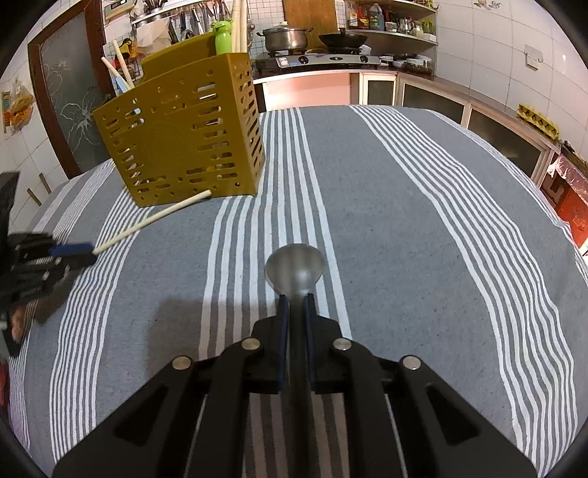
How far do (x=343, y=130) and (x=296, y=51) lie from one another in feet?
3.673

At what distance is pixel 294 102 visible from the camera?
3.394 feet

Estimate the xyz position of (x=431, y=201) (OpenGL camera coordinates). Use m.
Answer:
(0.120, 0.035, -0.170)

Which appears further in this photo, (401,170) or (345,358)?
(401,170)

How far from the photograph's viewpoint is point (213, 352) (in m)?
0.110

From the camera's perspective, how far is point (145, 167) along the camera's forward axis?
7.04 inches

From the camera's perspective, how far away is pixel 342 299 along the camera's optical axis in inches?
4.95

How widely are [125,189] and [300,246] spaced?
0.900 feet

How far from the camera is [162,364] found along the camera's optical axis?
104mm

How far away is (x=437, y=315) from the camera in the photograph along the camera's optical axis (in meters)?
0.109

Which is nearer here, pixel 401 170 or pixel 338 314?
pixel 338 314

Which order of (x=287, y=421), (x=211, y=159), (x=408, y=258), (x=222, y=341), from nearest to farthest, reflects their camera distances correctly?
(x=287, y=421), (x=222, y=341), (x=408, y=258), (x=211, y=159)

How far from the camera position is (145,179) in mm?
193

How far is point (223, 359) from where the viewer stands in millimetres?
67

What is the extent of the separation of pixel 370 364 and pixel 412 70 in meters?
1.890

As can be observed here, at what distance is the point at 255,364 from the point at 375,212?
0.141m

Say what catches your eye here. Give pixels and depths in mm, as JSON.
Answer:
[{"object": "metal spoon", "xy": [295, 267], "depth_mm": 132}, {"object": "table", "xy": [423, 238], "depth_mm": 146}]

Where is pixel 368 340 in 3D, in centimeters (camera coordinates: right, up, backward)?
(3.9, -5.3, -10.8)
